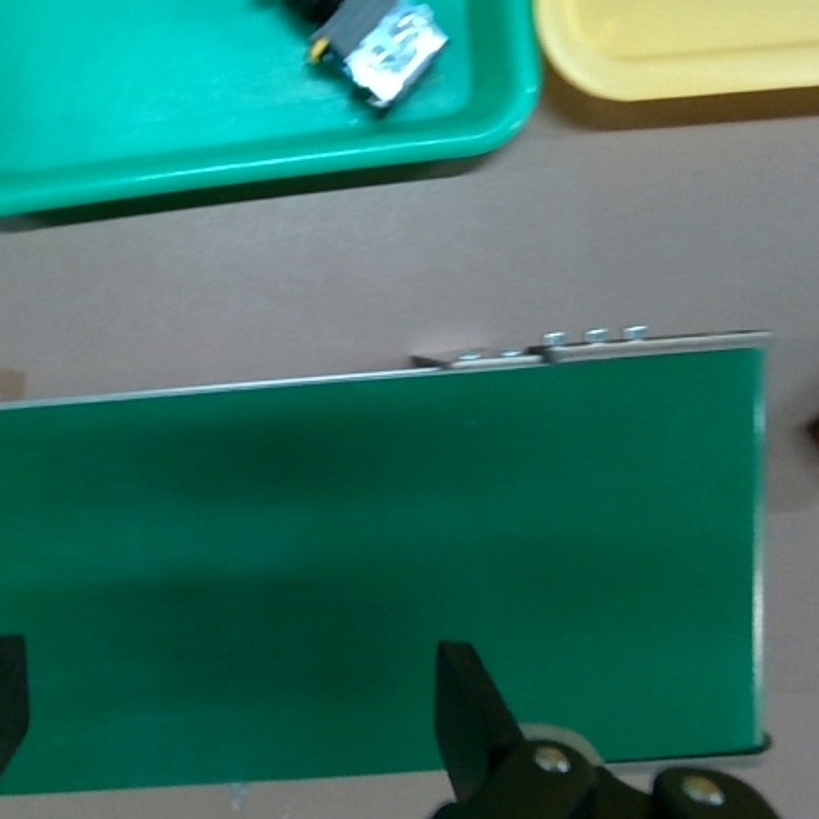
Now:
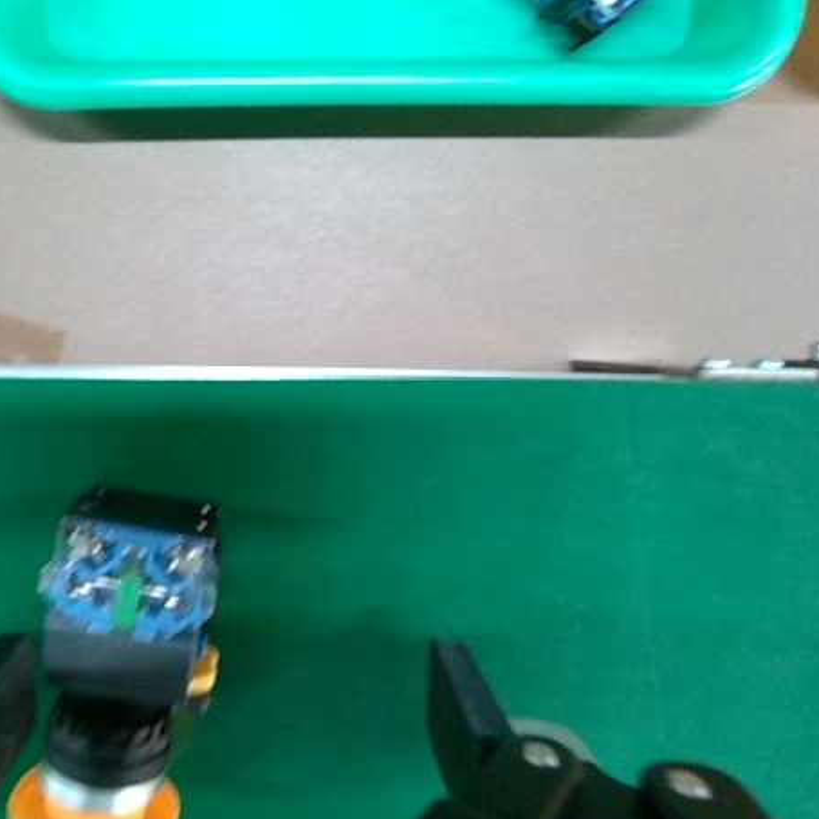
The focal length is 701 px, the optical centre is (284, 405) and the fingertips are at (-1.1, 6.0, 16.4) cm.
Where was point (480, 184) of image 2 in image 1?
[322, 229]
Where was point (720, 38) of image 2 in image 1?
[489, 98]
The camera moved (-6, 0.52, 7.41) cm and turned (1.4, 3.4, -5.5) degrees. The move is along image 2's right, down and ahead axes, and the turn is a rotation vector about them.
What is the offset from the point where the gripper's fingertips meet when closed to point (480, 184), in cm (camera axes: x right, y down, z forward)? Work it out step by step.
Same point in image 1: (322, 229)
Lens distortion: small
Without the rotation = (322, 229) rotated by (-1.4, -3.4, 5.5) degrees = (296, 250)
Parallax in x = 296 - 480 = -184 px
Pixels from centre = 296 - 284 = 12 px
Depth = (focal length * move right - pixels from centre * move ahead) / parallax = (701 * (-6) - 12 * 7.41) / (-184) = (-4206 - 88.92) / (-184) = -4294.92 / (-184) = 23.3 cm
Right of the camera = (x - centre x) * depth / focal length = (480 - 284) * 23.3 / 701 = 6.5 cm
Down from the camera = (y - centre y) * depth / focal length = (184 - 405) * 23.3 / 701 = -7.3 cm
From the fingertips = (right, down, depth) - fingertips = (6.5, -7.3, 23.3) - (-1.1, 6.0, 16.4) = (7.6, -13.3, 6.9) cm
Between the fingers? no
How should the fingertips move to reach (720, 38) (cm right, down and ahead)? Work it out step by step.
Same point in image 1: (489, 98)
Lens distortion: small
Without the rotation = (489, 98) rotated by (-1.4, -3.4, 5.5) degrees = (470, 141)
Parallax in x = 470 - 720 = -250 px
Pixels from centre = 470 - 284 = 186 px
Depth = (focal length * move right - pixels from centre * move ahead) / parallax = (701 * (-6) - 186 * 7.41) / (-250) = (-4206 - 1378.26) / (-250) = -5584.26 / (-250) = 22.3 cm
Right of the camera: about 14.0 cm
Down from the camera: about -11.8 cm
From the fingertips = (right, down, depth) - fingertips = (14.0, -11.8, 22.3) - (-1.1, 6.0, 16.4) = (15.1, -17.8, 5.9) cm
Between the fingers? no
